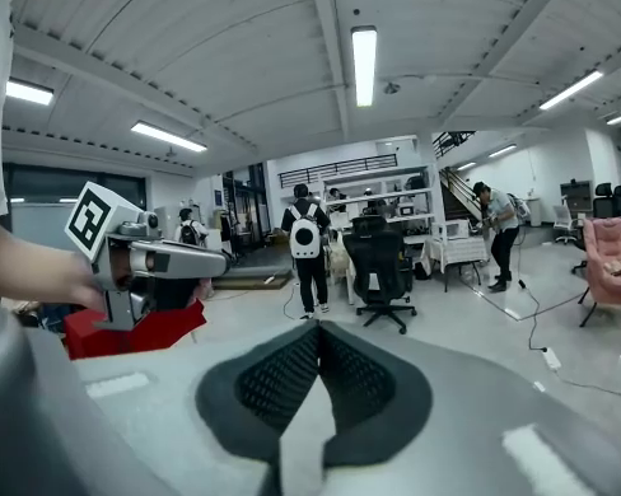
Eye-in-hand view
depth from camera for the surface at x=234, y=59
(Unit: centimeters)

About 132.0 cm

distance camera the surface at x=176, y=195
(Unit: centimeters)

About 381.0 cm

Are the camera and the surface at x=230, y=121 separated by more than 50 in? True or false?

True

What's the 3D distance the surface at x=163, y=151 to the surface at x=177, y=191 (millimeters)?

About 1040 mm

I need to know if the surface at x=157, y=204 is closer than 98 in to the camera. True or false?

False

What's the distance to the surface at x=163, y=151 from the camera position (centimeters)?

About 298.6 cm

